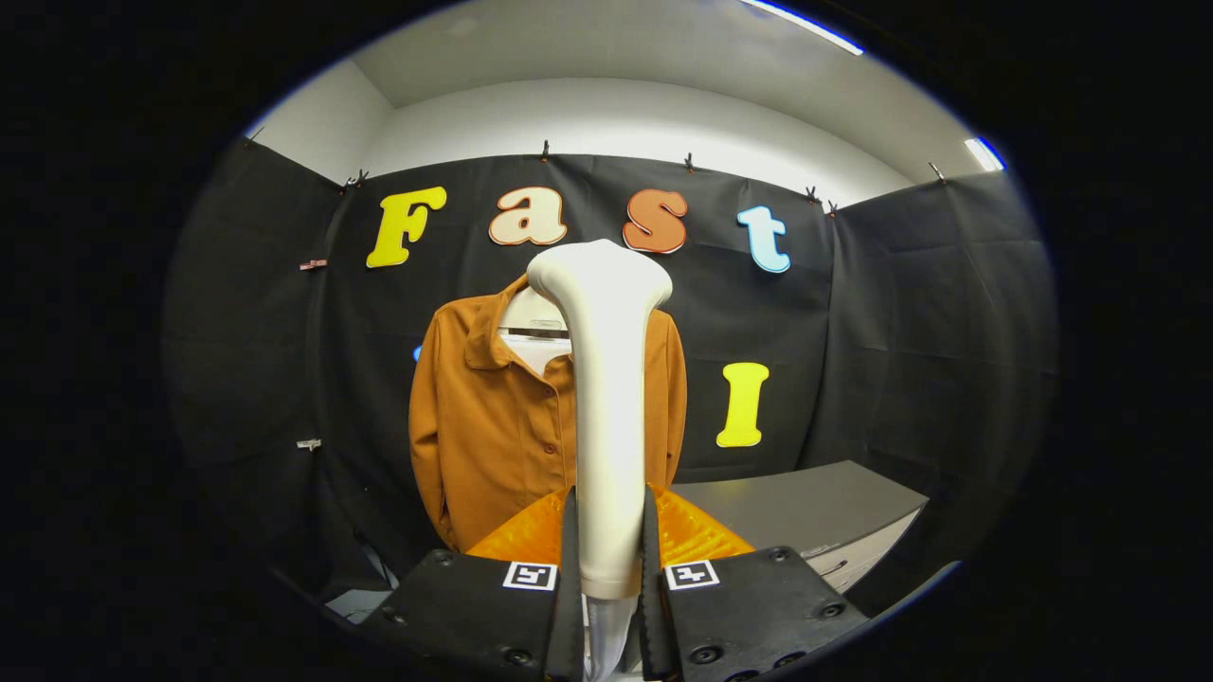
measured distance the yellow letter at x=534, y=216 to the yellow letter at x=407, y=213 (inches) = 18.9
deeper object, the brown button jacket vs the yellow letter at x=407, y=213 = yellow letter
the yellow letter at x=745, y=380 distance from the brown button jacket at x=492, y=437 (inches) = 30.9
